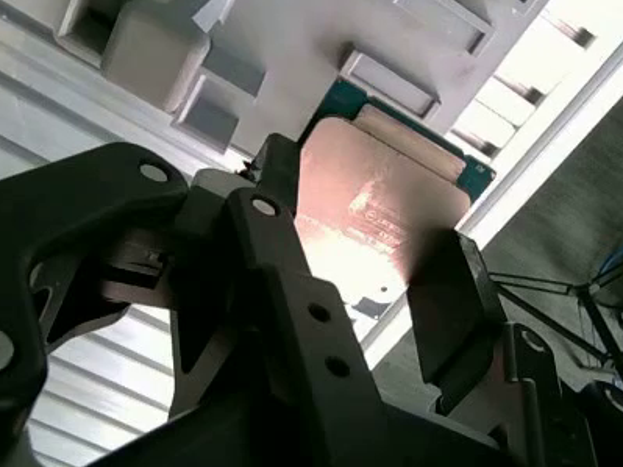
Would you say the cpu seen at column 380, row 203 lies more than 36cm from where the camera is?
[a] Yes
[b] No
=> b
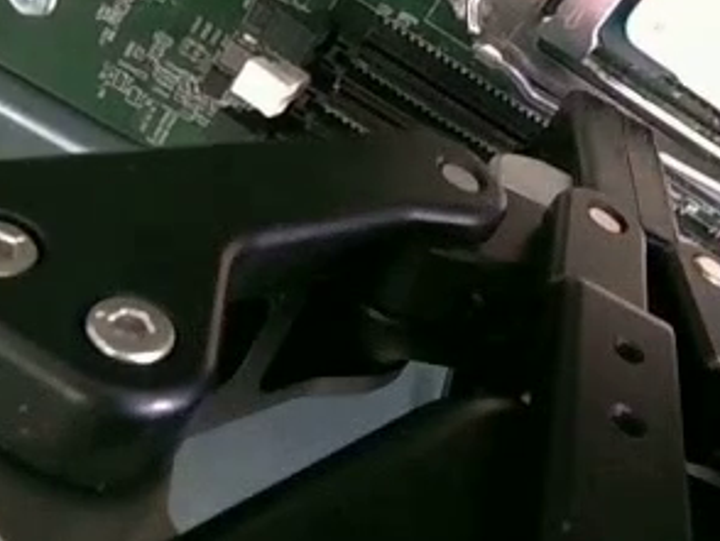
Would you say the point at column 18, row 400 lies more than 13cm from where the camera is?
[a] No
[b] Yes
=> a
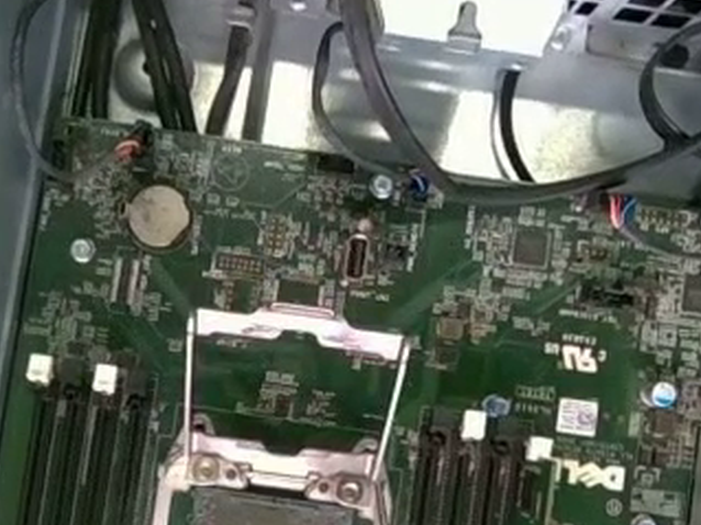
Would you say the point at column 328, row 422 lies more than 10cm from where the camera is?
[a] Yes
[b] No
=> a
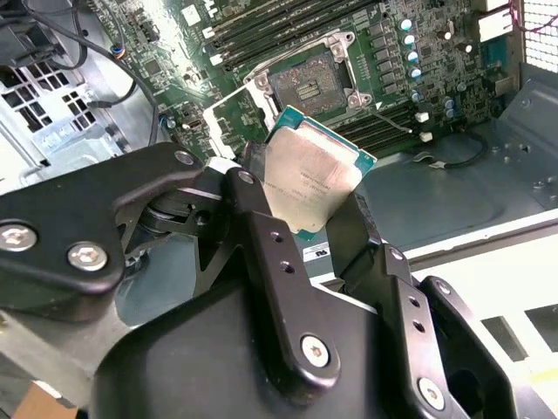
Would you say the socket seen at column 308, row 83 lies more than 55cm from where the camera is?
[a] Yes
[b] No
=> b
